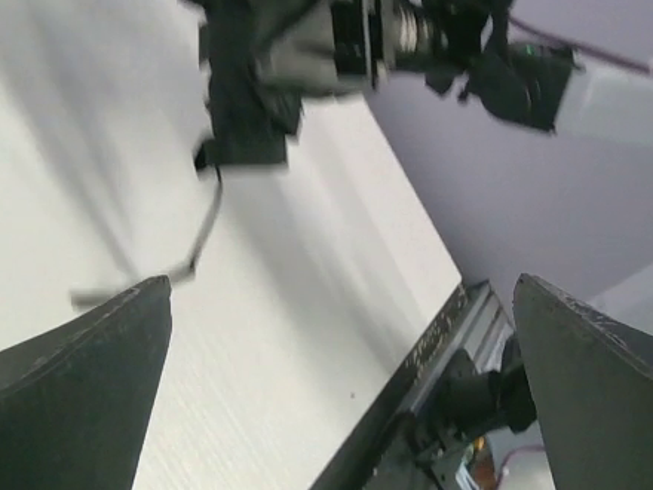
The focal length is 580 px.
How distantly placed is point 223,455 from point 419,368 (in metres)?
0.309

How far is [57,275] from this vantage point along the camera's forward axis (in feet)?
1.156

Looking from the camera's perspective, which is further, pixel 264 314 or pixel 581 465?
pixel 264 314

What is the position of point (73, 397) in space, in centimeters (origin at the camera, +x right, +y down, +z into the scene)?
(-4.2, 2.5, 9.9)

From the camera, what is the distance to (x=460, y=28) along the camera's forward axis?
1.431 feet

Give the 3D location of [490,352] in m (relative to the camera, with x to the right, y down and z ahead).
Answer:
(0.230, 0.149, 0.807)

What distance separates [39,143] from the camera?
37.8cm

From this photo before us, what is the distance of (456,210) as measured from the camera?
0.904 meters

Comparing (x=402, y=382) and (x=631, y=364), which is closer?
(x=631, y=364)

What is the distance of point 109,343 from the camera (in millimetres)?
113

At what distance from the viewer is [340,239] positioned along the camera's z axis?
62.3cm

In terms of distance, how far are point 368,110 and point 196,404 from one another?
0.545m

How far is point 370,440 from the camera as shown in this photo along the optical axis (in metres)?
0.529

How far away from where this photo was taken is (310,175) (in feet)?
2.062

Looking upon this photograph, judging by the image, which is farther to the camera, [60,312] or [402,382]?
[402,382]

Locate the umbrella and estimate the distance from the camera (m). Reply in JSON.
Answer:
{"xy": [208, 220], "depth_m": 0.474}

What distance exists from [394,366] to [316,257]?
0.471 feet

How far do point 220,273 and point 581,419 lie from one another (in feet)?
1.239
